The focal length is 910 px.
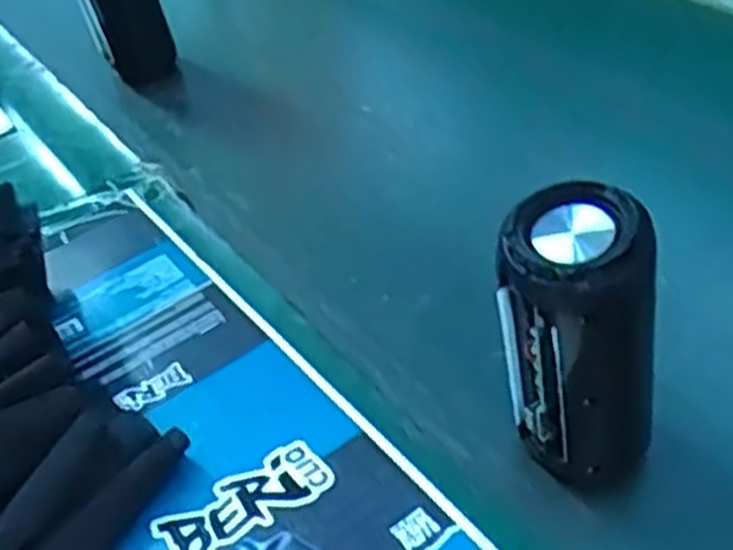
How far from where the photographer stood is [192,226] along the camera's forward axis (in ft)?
2.02

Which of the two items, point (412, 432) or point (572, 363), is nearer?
point (572, 363)

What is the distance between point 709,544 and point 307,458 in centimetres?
19.2

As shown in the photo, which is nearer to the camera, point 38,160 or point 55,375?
point 55,375

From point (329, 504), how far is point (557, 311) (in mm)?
156

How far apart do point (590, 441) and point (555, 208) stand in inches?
4.36

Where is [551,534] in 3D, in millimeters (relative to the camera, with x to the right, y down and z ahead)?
(87, 121, 427)

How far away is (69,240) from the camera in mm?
632

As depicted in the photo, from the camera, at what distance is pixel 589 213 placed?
36.9cm

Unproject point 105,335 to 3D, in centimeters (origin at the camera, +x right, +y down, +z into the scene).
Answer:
(-15.5, 3.6, 54.4)

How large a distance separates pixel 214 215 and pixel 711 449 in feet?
1.25

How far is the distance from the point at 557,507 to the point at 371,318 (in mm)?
168

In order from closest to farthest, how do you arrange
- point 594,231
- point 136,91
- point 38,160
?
point 594,231
point 38,160
point 136,91

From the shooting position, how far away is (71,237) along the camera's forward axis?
633mm

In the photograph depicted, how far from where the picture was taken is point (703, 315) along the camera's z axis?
512 millimetres

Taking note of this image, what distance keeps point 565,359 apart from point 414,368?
15.1 cm

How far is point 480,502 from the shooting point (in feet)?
1.45

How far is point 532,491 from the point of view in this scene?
0.44 m

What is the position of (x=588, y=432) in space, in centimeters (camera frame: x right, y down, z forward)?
(9.8, 6.9, 40.3)

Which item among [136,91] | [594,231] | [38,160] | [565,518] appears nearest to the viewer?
[594,231]

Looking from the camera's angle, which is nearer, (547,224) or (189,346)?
(547,224)

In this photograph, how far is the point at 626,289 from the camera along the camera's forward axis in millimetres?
354

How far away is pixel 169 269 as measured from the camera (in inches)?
22.90
